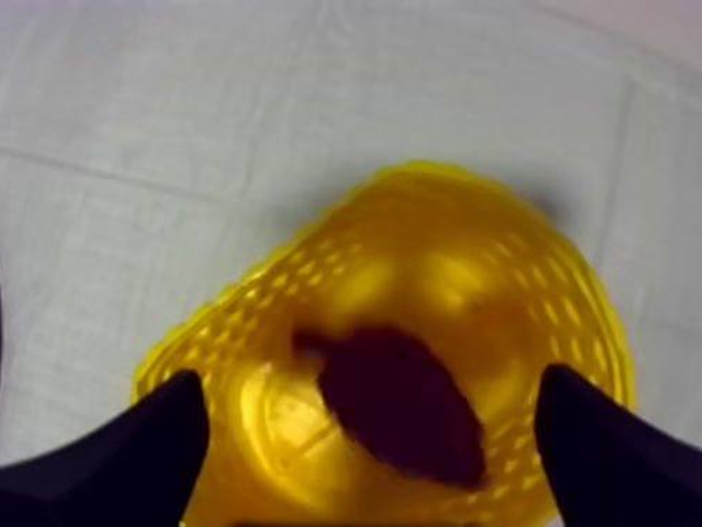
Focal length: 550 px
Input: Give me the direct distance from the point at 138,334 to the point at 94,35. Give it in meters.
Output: Approximately 0.221 meters.
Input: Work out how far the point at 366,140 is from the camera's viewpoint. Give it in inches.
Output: Somewhere near 13.2 inches.
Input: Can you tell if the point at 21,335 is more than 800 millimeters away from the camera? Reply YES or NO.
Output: NO
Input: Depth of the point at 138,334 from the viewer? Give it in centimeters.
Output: It's roughly 32.6 centimeters from the lens.
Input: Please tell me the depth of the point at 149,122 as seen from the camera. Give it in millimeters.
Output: I'd say 340 millimeters.
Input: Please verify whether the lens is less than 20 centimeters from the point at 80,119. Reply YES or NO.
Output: NO
